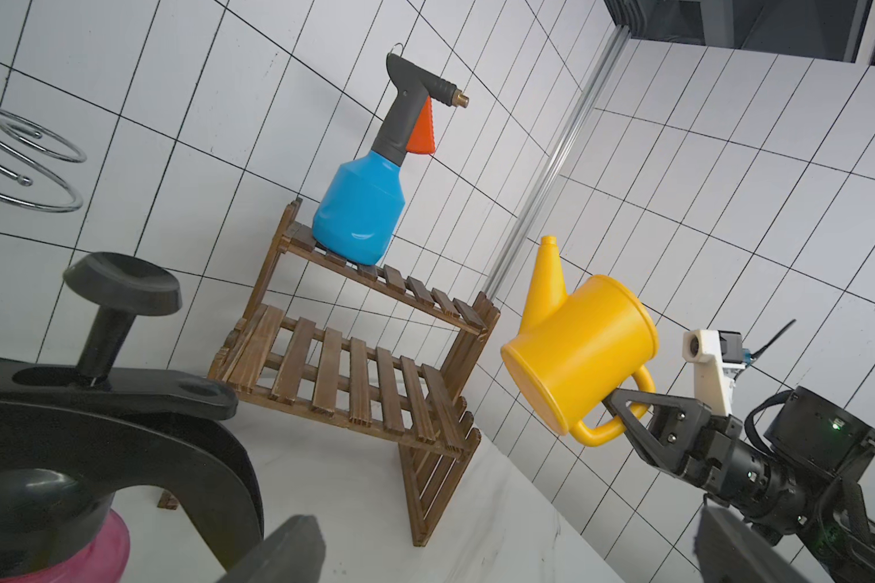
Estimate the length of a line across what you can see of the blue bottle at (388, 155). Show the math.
Physical size: about 23.7 cm
Edges: (339, 254), (430, 73)
Size in pixels = sqrt((430 - 339)^2 + (254 - 73)^2) = 203 px
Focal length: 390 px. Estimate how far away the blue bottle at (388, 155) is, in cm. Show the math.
Depth = focal length * physical size / size in pixels = 390 * 23.7 / 203 = 45.5 cm
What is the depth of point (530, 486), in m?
0.788
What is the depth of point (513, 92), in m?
0.774
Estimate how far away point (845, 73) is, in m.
0.641
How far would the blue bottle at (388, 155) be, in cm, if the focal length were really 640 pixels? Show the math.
Depth = focal length * physical size / size in pixels = 640 * 23.7 / 203 = 74.7 cm
